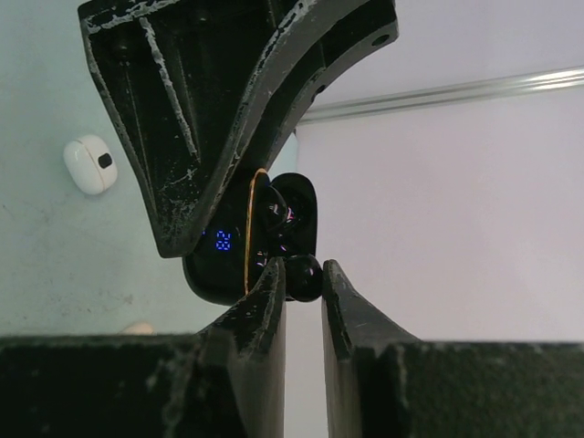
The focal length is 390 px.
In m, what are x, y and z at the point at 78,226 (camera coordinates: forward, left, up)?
(0.376, 0.201, -0.007)

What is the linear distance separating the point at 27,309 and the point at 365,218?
659 millimetres

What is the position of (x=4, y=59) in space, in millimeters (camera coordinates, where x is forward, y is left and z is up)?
(321, 231, 128)

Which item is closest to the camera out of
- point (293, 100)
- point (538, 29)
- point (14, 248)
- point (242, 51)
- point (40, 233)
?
point (242, 51)

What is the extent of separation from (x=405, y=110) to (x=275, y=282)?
2.999 ft

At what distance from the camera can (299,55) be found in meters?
0.130

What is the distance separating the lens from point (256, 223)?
0.477ft

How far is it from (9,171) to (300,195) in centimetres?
27.9

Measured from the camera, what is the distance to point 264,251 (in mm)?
150

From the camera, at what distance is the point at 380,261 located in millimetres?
809

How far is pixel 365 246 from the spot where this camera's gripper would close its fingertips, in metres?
0.703

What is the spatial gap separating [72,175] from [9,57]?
105 mm

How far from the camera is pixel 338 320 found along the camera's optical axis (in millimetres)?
87

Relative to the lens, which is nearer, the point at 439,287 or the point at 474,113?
the point at 439,287

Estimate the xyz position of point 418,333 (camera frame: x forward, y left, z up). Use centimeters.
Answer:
(72.5, -23.7, -21.4)

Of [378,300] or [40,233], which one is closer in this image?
[40,233]

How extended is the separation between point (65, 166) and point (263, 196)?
0.298 metres

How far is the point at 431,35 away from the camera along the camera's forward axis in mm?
773

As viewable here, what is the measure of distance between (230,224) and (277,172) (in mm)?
722

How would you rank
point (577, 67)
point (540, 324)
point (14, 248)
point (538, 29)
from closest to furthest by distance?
1. point (14, 248)
2. point (540, 324)
3. point (538, 29)
4. point (577, 67)

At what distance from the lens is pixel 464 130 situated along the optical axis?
2.825 ft

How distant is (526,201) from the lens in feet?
2.466

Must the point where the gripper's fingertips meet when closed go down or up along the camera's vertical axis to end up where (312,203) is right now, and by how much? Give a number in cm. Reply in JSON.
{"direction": "up", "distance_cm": 2.5}

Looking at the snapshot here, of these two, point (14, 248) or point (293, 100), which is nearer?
point (293, 100)

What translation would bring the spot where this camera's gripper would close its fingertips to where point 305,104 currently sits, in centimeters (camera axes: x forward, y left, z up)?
(1.6, -0.1, 6.6)

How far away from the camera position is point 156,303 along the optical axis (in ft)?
1.544

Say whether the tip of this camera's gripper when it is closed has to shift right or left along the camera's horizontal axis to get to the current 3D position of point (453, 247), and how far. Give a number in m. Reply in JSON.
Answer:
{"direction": "right", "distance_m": 0.316}
